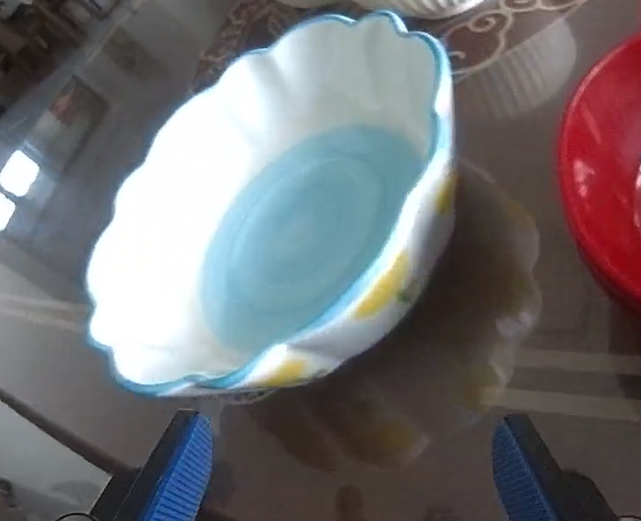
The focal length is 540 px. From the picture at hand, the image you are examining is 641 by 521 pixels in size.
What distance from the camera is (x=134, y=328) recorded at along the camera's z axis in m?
0.22

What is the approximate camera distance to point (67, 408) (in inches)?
11.47

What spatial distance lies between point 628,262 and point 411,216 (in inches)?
2.29

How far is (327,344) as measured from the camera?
14.2 cm

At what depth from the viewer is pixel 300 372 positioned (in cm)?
15.0

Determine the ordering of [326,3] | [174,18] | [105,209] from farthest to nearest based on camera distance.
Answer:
[174,18] → [105,209] → [326,3]

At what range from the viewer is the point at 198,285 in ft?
0.82

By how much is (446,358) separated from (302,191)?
0.11 metres

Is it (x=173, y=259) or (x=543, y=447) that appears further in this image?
(x=173, y=259)

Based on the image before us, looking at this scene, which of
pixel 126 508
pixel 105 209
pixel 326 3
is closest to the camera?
pixel 126 508

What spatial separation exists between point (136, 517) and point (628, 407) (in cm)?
12.7

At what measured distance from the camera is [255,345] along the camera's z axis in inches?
8.32

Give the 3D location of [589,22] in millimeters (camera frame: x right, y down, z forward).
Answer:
(122, -111, 211)

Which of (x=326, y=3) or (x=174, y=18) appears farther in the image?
(x=174, y=18)

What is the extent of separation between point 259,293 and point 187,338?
0.04m

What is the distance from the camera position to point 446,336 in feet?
0.58

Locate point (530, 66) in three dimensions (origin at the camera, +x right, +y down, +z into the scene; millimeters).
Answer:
(93, -87, 218)

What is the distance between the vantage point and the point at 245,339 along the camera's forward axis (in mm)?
217

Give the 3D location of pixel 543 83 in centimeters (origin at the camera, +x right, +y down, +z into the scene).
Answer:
(9.4, -7.6, 20.8)

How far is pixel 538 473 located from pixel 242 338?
14.9 centimetres

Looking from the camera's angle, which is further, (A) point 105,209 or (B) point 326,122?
(A) point 105,209

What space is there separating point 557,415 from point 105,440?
0.713 feet

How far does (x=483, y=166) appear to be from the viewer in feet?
0.67
